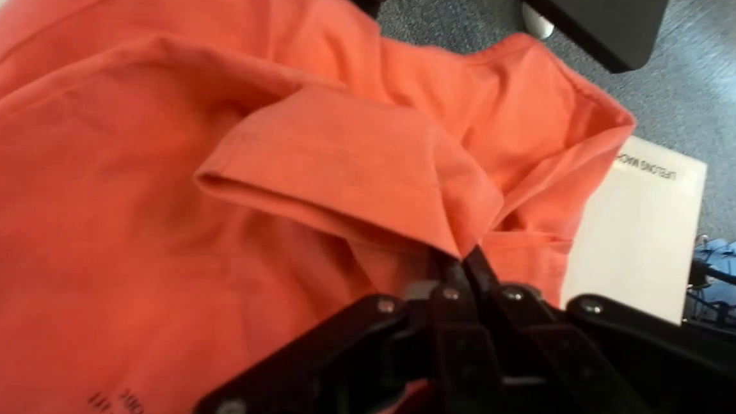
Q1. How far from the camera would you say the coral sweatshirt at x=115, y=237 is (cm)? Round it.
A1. Its depth is about 19 cm.

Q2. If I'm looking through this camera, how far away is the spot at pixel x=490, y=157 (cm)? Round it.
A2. 26 cm, roughly.

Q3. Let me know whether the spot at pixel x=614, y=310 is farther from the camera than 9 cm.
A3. Yes.

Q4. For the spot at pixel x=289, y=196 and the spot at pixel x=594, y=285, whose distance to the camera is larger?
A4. The spot at pixel x=594, y=285 is deeper.

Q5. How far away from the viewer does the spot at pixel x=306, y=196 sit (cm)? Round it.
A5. Looks like 16 cm.

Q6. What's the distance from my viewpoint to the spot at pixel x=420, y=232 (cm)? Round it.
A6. Its depth is about 16 cm.

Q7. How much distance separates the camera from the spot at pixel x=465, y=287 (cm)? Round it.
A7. 13 cm.

